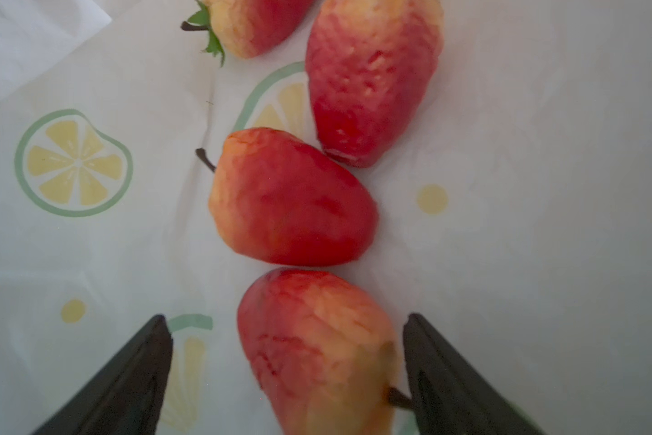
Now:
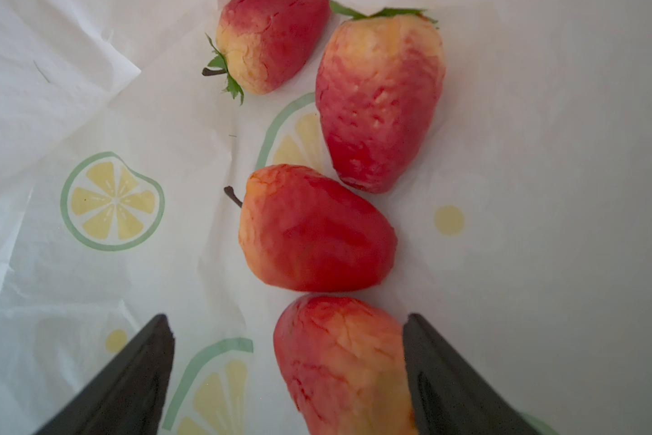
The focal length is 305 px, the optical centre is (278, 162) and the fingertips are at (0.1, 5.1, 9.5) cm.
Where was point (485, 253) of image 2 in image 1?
[465, 230]
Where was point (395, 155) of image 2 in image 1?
[384, 127]
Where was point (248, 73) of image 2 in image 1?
[233, 30]
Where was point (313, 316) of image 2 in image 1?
[286, 287]
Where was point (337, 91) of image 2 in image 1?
[330, 52]
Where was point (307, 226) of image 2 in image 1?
[287, 193]
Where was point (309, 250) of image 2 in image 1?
[286, 219]
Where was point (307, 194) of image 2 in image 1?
[290, 158]
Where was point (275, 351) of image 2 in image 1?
[239, 327]
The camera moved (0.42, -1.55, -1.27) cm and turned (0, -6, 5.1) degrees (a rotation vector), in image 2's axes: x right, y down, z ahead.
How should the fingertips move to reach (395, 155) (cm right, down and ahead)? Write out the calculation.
In image 1: (384, 127)
Lens distortion: small
With the camera's turn undone = (384, 127) rotated by (0, 6, -5.1) degrees = (417, 114)
Shift in y = 114 − 155 = -41 px
Pixels from centre = 114 − 162 = -48 px
Depth = (focal length × move down − pixels from centre × move ahead) ÷ shift = (305 × (-1.55) − (-48) × (-1.27)) ÷ (-41) = (-472.75 − 60.96) ÷ (-41) = -533.71 ÷ (-41) = 13.0 cm
Right of the camera = (x − centre x) × depth ÷ focal length = (395 − 278) × 13.0 ÷ 305 = 5.0 cm
Down from the camera = (y − centre y) × depth ÷ focal length = (155 − 162) × 13.0 ÷ 305 = -0.3 cm
Offset = (right, down, depth) − fingertips = (5.0, -0.3, 13.0) − (0.1, 5.1, 9.5) = (4.9, -5.4, 3.5) cm
Between the fingers? no
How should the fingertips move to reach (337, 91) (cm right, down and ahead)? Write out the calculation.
In image 1: (330, 52)
Lens distortion: small
With the camera's turn undone = (330, 52) rotated by (0, 6, -5.1) degrees = (353, 44)
Shift in y = 44 − 91 = -47 px
Pixels from centre = 44 − 162 = -118 px
Depth = (focal length × move down − pixels from centre × move ahead) ÷ shift = (305 × (-1.55) − (-118) × (-1.27)) ÷ (-47) = (-472.75 − 149.86) ÷ (-47) = -622.61 ÷ (-47) = 13.2 cm
Right of the camera ≈ 2.6 cm
Down from the camera ≈ -2.9 cm
Offset = (right, down, depth) − fingertips = (2.6, -2.9, 13.2) − (0.1, 5.1, 9.5) = (2.5, -8.0, 3.7) cm
Between the fingers? no
